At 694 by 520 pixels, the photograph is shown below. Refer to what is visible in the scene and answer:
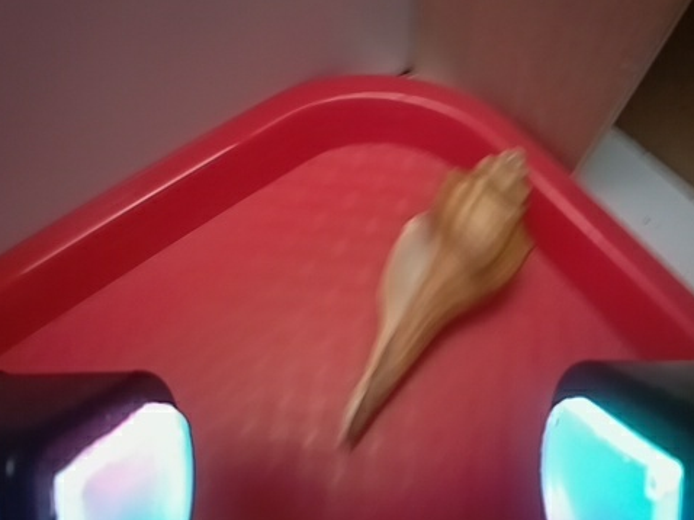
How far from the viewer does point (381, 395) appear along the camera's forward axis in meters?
0.131

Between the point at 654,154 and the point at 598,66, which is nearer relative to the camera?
the point at 598,66

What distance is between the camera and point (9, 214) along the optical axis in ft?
0.444

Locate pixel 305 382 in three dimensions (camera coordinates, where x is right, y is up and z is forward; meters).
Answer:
(-0.012, -0.036, 0.142)

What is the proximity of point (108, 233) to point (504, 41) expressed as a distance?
0.133 meters

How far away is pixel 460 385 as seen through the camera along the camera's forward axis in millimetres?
139

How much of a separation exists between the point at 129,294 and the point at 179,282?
16 mm

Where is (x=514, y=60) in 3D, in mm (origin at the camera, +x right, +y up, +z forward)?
(49, 59, 136)

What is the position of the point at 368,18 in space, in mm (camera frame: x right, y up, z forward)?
(7, 80, 154)

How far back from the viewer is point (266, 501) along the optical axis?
0.426ft

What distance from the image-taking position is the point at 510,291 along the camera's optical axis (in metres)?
0.148

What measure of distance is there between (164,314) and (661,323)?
14.7 centimetres

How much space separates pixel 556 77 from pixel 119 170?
5.20 inches

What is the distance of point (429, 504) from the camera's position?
0.418ft

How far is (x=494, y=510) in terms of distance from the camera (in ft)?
0.412

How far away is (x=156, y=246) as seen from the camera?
159mm

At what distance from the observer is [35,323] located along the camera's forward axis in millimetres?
151

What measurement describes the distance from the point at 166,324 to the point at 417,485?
8.9 centimetres

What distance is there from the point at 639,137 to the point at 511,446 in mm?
119

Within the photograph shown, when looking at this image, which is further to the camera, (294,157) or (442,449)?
(294,157)
